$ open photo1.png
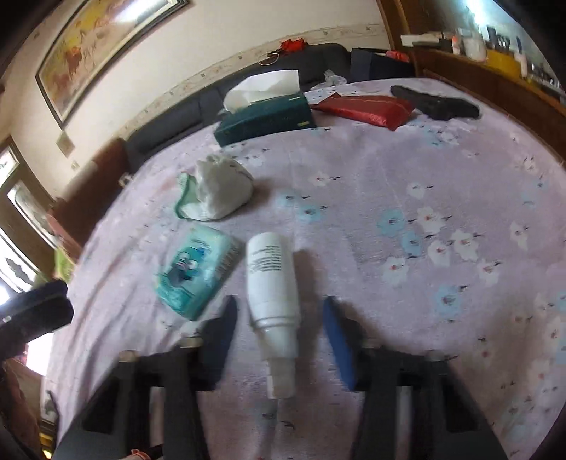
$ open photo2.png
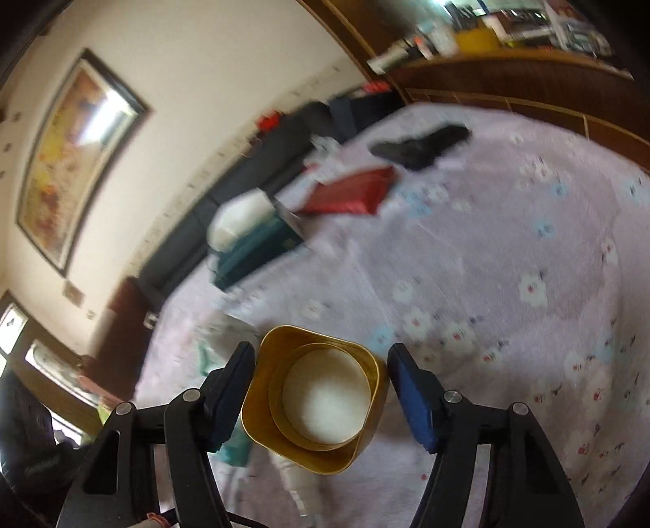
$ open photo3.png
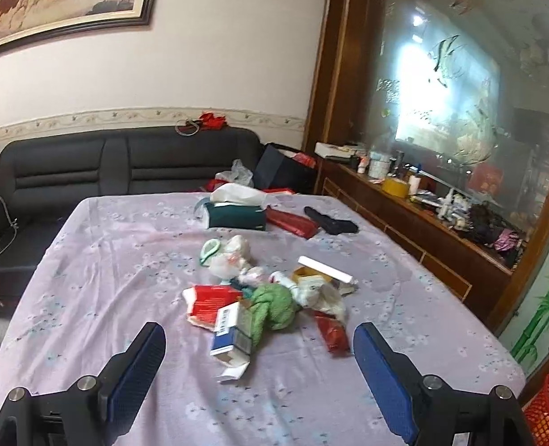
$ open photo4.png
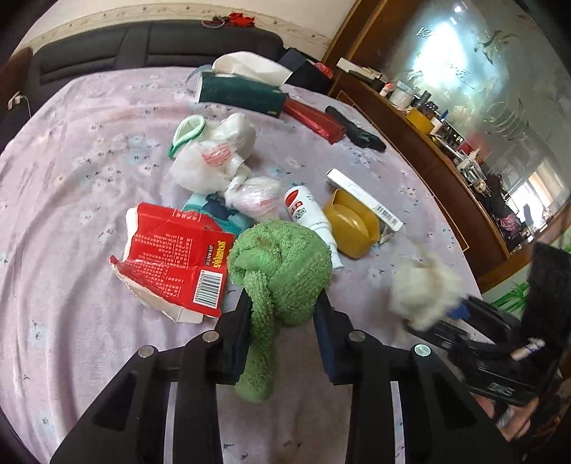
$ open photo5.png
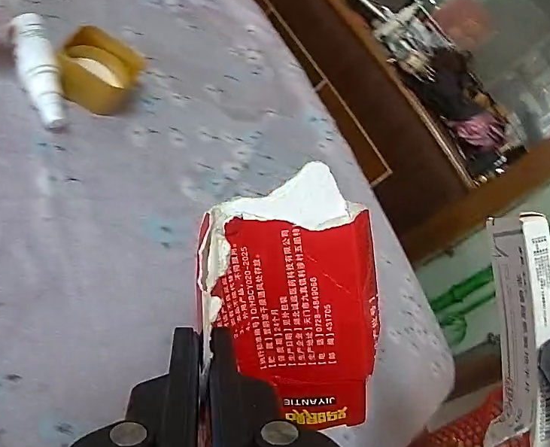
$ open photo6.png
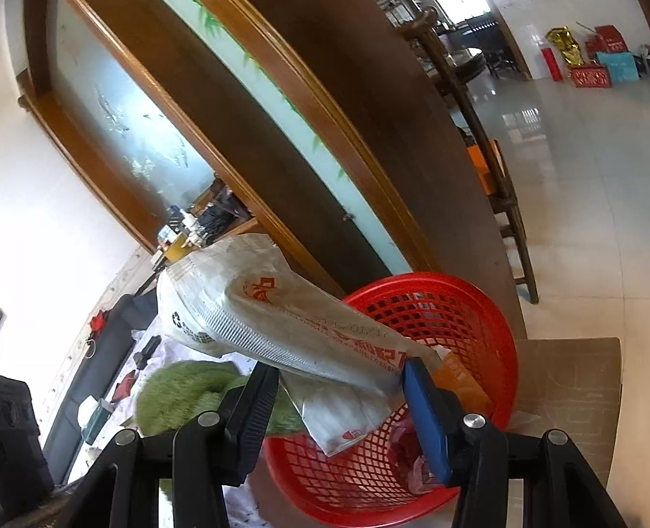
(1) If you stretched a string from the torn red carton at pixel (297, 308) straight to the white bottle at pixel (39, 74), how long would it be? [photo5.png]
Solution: ~260 millimeters.
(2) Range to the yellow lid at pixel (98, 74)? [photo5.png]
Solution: ~337 millimeters.
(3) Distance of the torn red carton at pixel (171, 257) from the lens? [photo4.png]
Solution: ~149 millimeters.
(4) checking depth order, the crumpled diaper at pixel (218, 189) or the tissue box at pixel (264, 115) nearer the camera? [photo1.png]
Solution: The crumpled diaper.
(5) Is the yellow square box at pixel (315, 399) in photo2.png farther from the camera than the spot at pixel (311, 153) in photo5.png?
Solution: No.
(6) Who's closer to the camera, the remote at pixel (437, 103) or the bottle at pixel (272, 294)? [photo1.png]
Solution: The bottle.
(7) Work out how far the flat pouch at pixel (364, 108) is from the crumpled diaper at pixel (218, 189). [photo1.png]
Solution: ~239 millimeters.
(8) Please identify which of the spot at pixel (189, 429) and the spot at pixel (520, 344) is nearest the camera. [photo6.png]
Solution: The spot at pixel (189, 429).
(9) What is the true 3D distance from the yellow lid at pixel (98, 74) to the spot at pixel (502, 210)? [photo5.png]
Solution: ~628 millimeters.
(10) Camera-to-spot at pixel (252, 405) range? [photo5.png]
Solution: ~91 millimeters.
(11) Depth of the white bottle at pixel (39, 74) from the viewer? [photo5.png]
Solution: ~280 millimeters.
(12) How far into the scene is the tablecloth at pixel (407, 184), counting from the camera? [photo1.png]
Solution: ~161 millimeters.
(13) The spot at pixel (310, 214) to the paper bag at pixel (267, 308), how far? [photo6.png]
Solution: ~497 millimeters.
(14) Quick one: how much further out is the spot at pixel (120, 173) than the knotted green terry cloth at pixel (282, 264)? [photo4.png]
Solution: ~70 millimeters.
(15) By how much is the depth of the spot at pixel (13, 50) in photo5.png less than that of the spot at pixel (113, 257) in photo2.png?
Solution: 1283 millimeters.
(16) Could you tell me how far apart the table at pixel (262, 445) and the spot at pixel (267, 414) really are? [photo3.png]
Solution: ~43 millimeters.
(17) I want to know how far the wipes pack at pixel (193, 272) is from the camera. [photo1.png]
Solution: ~156 millimeters.
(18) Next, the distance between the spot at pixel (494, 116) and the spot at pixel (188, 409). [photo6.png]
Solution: ~3036 millimeters.
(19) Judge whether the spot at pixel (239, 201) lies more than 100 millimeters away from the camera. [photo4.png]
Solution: Yes.
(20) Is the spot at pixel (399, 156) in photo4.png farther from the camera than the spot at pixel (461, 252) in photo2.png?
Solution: Yes.
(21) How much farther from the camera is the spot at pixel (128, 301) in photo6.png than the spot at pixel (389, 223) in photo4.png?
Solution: 1360 millimeters.
